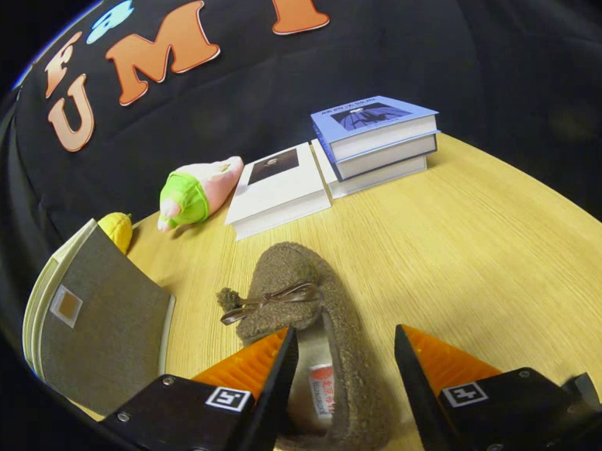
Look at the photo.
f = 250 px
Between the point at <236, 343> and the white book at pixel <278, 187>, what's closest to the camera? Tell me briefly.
The nearer one is the point at <236, 343>.
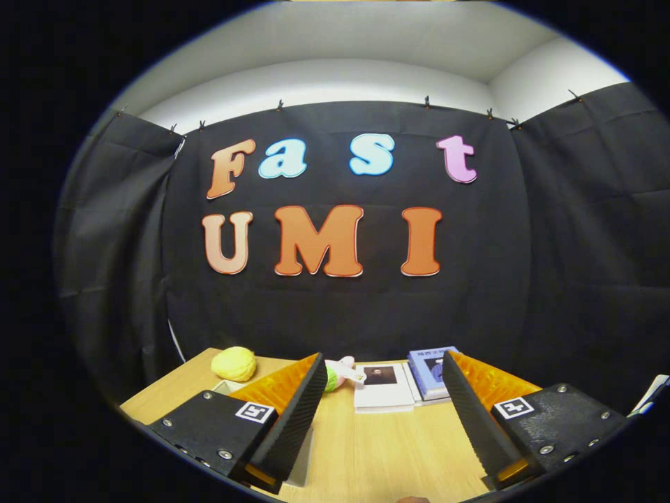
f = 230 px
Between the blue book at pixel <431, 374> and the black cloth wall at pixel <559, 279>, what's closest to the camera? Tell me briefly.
The nearer one is the blue book.
